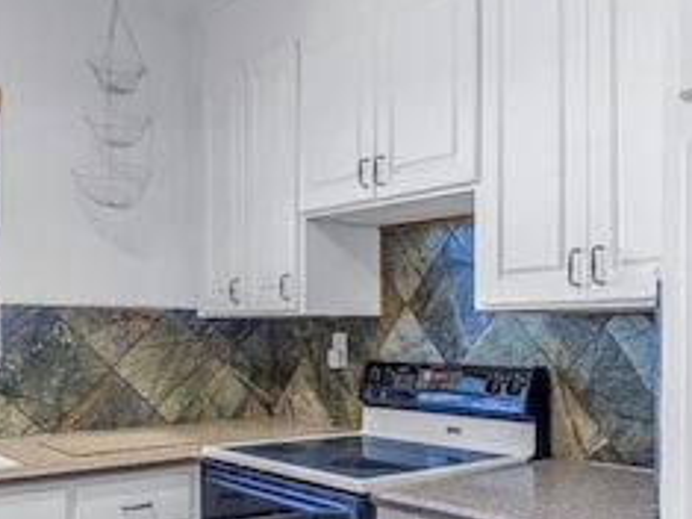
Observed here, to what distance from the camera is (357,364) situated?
3.10m

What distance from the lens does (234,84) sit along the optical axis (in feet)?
10.6

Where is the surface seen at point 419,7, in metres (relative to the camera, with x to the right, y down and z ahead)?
(0.21, -0.65, 2.45)

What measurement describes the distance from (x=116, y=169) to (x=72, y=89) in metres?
0.29

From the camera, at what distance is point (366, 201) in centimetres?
255

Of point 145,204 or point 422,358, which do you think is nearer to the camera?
point 422,358

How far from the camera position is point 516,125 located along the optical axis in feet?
6.92

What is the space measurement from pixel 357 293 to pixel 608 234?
1192mm

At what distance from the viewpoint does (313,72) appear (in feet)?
9.28

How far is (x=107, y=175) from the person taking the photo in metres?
3.26

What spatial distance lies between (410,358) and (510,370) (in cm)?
50

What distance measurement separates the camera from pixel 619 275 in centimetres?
183

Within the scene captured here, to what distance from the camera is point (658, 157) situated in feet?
5.85

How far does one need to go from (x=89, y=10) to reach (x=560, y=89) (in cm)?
194

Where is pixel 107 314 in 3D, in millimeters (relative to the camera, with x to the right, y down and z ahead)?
(-841, 216, 3258)

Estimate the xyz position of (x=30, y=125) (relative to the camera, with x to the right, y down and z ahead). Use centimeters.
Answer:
(-104, -42, 318)

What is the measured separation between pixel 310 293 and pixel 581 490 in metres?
1.26

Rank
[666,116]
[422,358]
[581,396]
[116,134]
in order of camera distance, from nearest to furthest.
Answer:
[666,116], [581,396], [422,358], [116,134]

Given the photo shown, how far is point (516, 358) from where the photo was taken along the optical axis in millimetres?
2466

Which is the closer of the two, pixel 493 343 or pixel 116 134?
pixel 493 343

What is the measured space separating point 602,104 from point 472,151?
1.30 ft

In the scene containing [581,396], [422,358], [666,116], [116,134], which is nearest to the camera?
[666,116]
